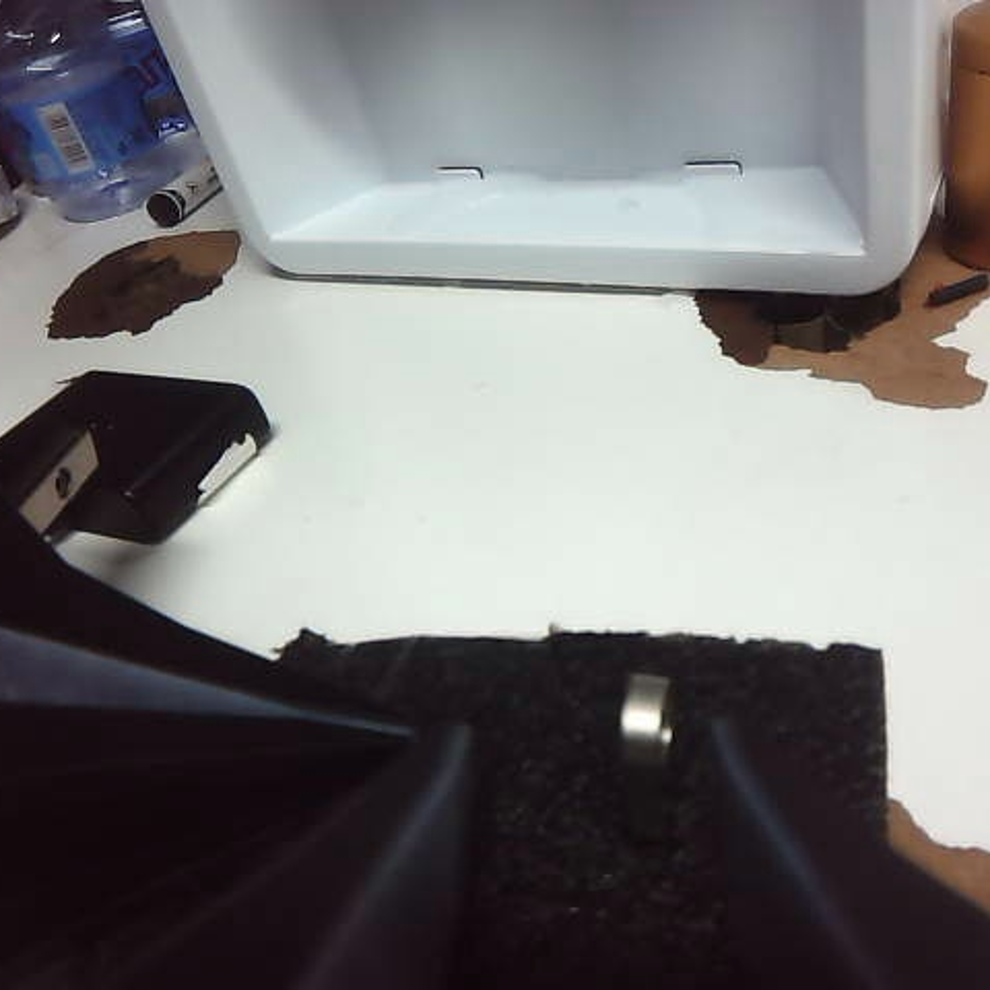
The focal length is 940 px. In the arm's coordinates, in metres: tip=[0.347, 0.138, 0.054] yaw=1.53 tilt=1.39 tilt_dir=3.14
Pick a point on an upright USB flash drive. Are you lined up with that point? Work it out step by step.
Upright USB flash drive: pixel (646, 718)
Going straight down, the gripper lands at: (537, 964)
Offset right in the image ≈ 0.016 m
Offset up in the image ≈ 0.022 m
Image right, in the arm's axes = (cos(yaw), sin(yaw)) = (cos(1.53), sin(1.53)) = (0.041, 0.999)
Image up, in the arm's axes = (-sin(yaw), cos(yaw)) = (-0.999, 0.041)
Move = offset right × image right + offset up × image up = 0.016 × (0.041, 0.999) + 0.022 × (-0.999, 0.041) = (-0.021, 0.017) m
Goal = tip + move = (0.347, 0.138) + (-0.021, 0.017) = (0.326, 0.155) m
Length of the move = √((-0.021)² + 0.017²) = 0.027 m
Lined up (within 0.02 m)? 0.027 ≥ 0.02, so no
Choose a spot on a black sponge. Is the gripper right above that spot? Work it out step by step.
Black sponge: pixel (584, 805)
Going straight down, the gripper lands at: (537, 964)
Offset right in the image ≈ 0.005 m
Offset up in the image ≈ 0.020 m
Image right, in the arm's axes = (cos(yaw), sin(yaw)) = (cos(1.53), sin(1.53)) = (0.041, 0.999)
Image up, in the arm's axes = (-sin(yaw), cos(yaw)) = (-0.999, 0.041)
Move = offset right × image right + offset up × image up = 0.005 × (0.041, 0.999) + 0.020 × (-0.999, 0.041) = (-0.020, 0.006) m
Goal = tip + move = (0.347, 0.138) + (-0.020, 0.006) = (0.327, 0.144) m
Length of the move = √((-0.020)² + 0.006²) = 0.021 m
Lined up (within 0.02 m)? 0.021 ≥ 0.02, so no
